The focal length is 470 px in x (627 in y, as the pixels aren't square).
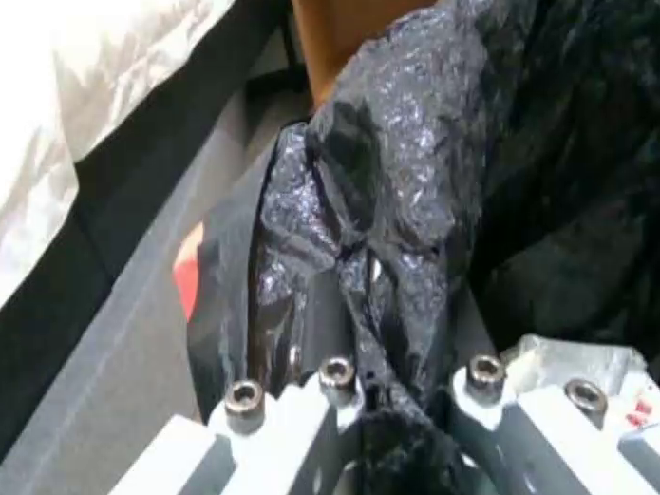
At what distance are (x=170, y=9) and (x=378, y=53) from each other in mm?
595

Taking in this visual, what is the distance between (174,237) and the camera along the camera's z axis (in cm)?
64.3

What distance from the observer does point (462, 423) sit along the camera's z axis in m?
0.091

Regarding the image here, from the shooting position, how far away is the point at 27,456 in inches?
16.04

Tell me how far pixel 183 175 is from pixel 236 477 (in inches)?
27.58

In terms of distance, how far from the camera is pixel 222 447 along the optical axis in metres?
0.083

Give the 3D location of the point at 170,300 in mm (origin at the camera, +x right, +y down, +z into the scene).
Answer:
(-209, 52, 606)

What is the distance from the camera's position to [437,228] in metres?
0.100

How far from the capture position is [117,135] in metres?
0.580

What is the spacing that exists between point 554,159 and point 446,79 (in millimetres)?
95

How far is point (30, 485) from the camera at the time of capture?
0.395m

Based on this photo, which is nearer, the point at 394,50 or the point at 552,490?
the point at 552,490

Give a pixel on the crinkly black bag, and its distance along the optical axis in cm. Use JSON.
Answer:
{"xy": [415, 210], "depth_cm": 10.2}

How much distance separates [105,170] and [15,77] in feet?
0.599

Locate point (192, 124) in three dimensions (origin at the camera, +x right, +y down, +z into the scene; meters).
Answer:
(-0.226, -0.150, 0.767)

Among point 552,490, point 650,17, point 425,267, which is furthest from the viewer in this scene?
point 650,17

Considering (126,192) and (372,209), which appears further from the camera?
(126,192)

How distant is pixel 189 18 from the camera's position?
0.695 meters
